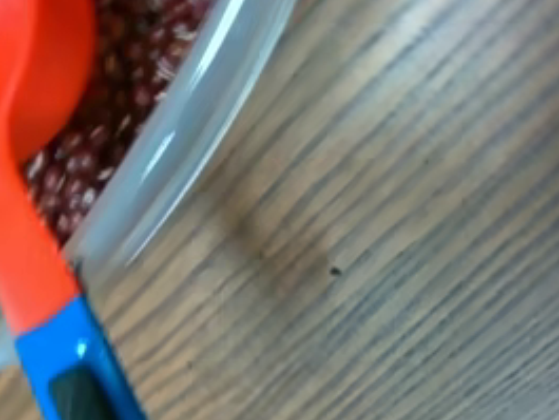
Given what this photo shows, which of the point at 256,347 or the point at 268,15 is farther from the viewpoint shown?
the point at 256,347

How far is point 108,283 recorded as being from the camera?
0.225 metres

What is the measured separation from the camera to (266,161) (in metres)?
0.202

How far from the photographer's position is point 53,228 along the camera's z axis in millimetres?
190

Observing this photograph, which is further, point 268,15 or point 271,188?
point 271,188

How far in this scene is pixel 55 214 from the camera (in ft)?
0.620

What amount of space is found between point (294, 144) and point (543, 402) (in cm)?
10.1

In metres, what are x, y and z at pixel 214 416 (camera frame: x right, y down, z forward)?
(-0.022, 0.070, 0.228)

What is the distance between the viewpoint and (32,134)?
155mm

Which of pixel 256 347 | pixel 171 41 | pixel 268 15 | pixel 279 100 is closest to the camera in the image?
pixel 268 15

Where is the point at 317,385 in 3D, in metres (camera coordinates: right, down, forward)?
(0.012, 0.055, 0.216)

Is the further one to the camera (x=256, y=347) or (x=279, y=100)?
(x=256, y=347)

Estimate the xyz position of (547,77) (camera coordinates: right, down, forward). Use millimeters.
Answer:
(65, -32, 181)

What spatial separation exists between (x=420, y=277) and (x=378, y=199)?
25 mm

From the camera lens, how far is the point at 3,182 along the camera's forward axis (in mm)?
139

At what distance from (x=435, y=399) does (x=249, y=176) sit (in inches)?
3.40

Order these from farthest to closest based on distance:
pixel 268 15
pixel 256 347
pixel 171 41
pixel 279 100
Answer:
pixel 256 347, pixel 279 100, pixel 171 41, pixel 268 15

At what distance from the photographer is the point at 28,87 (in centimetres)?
14.5

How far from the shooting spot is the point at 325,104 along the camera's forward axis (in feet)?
0.638

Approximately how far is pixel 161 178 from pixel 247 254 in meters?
0.081

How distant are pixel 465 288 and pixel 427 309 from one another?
0.012m

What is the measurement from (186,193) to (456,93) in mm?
81

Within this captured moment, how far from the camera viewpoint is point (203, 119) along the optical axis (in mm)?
130
